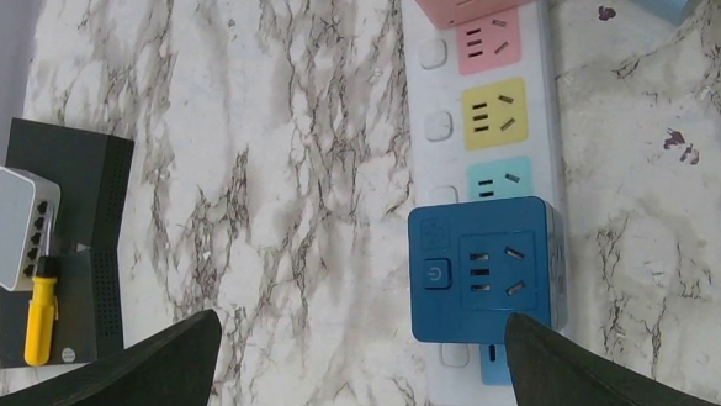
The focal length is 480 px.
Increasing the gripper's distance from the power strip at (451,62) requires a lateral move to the left.
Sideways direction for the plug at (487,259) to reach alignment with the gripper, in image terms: left.
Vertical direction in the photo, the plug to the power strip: up.
